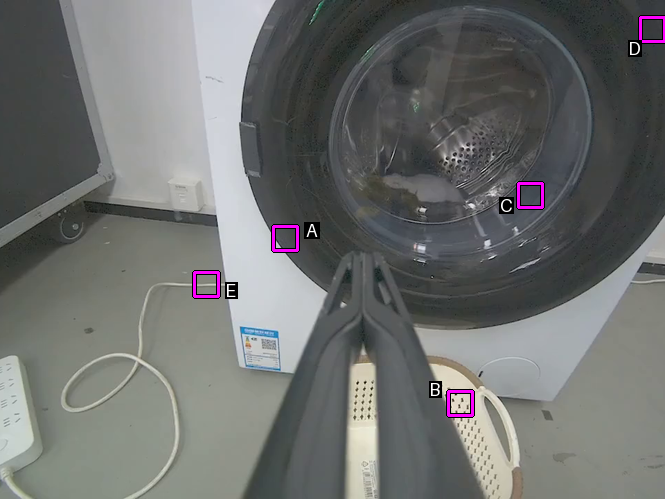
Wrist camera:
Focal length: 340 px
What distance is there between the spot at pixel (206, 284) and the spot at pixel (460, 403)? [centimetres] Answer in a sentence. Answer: Going straight from the spot at pixel (206, 284) to the spot at pixel (460, 403) covers 68.6 centimeters.
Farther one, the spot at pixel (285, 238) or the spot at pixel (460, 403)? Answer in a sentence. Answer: Between the spot at pixel (285, 238) and the spot at pixel (460, 403), the one lying at greater depth is the spot at pixel (460, 403).
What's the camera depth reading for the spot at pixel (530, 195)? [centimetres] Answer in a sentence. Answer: The image puts the spot at pixel (530, 195) at a depth of 42.9 centimeters.
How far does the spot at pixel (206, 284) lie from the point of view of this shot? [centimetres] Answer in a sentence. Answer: From where the picture was taken, the spot at pixel (206, 284) is about 92.9 centimeters away.
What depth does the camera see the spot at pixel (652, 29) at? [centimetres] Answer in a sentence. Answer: From the viewpoint of this photo, the spot at pixel (652, 29) is 25.3 centimeters away.
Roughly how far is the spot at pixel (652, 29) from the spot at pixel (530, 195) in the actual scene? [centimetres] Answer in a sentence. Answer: The spot at pixel (530, 195) lies at a distance from the spot at pixel (652, 29) of about 21.6 centimeters.
